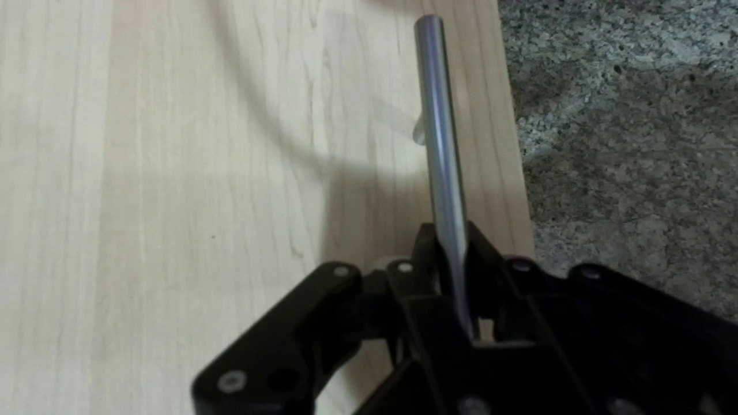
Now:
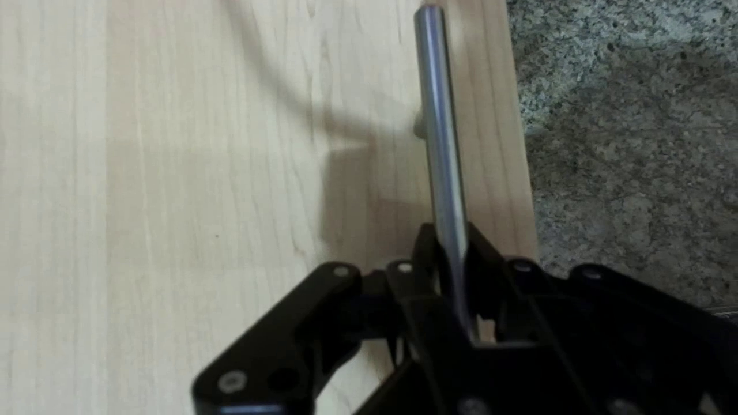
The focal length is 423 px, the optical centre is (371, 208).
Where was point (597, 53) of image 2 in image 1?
[604, 75]
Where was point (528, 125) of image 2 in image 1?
[536, 145]
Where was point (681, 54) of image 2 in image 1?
[690, 76]
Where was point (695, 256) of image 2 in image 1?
[715, 281]
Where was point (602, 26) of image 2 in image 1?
[608, 49]
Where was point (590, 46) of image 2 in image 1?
[597, 69]
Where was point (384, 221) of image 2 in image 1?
[384, 224]
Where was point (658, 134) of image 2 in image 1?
[670, 155]
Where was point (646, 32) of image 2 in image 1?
[653, 55]
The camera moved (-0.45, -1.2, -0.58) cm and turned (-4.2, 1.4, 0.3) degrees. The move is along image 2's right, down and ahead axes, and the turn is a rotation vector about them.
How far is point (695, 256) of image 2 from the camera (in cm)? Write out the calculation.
In image 1: (715, 281)
Lens distortion: small
Corrected for the turn = (715, 281) rotated by (4.2, -1.4, -0.3) degrees = (695, 247)
Parallax in y = 247 - 256 = -9 px, too small to triangulate
Estimated depth ≈ 51.2 cm
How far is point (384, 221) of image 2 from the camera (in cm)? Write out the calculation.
In image 1: (384, 224)
Lens distortion: small
Corrected for the turn = (384, 224) rotated by (4.2, -1.4, -0.3) degrees = (374, 193)
Parallax in y = 193 - 221 = -28 px
Pixels from centre = 193 - 208 = -15 px
Depth = (focal length * move down - pixels from centre * move ahead) / parallax = (423 * (-1.2) - (-15) * (-0.58)) / (-28) = (-507.6 - 8.7) / (-28) = -516.3 / (-28) = 18.4 cm
